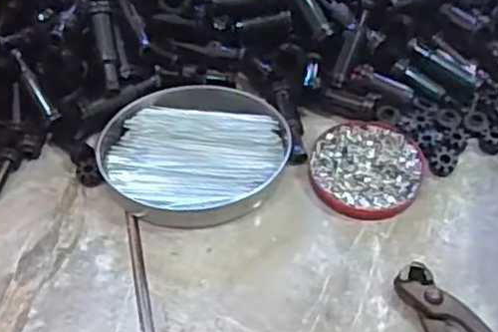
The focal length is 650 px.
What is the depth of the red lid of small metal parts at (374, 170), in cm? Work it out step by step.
Edges: (308, 170), (426, 170)
Real size ~ 8.6 cm
Size in the image = 426 - 308 = 118 px
Depth = focal length * real size / size in the image = 650 * 8.6 / 118 = 47.4 cm
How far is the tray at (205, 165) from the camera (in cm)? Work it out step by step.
Edges: (95, 156), (290, 156)
Real size ~ 14.4 cm
Size in the image = 290 - 95 = 195 px
Depth = focal length * real size / size in the image = 650 * 14.4 / 195 = 48.0 cm
